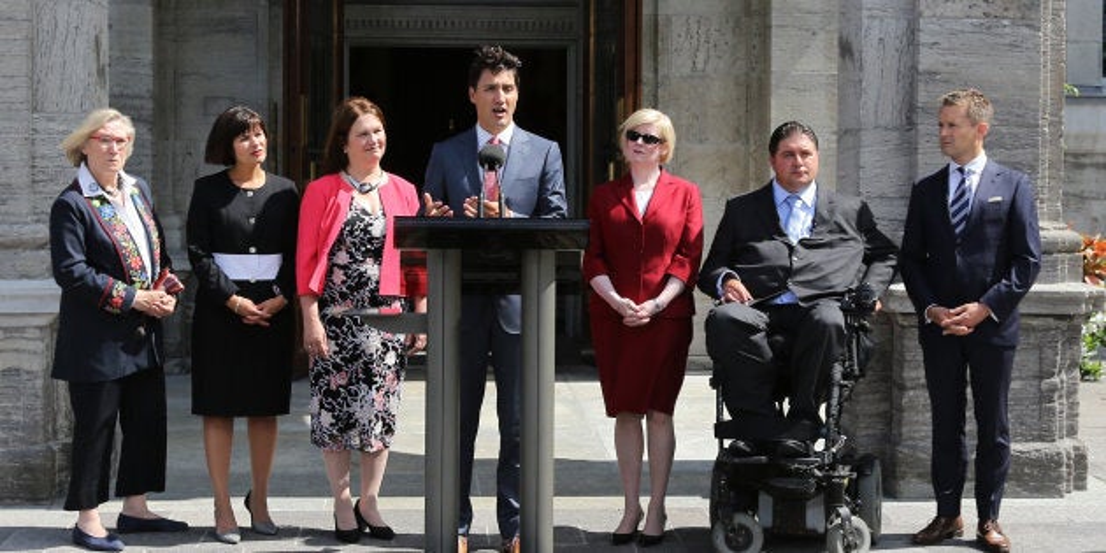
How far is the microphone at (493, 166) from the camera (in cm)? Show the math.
Opposite edges: (499, 143), (499, 217)
True span parallel to the image plane: about 22.8 cm
Span in pixels = 217 - 143 = 74 px
Focal length: about 1700 px
Distance from the camera = focal length * true span / span in pixels = 1700 * 22.8 / 74 = 523.8 cm
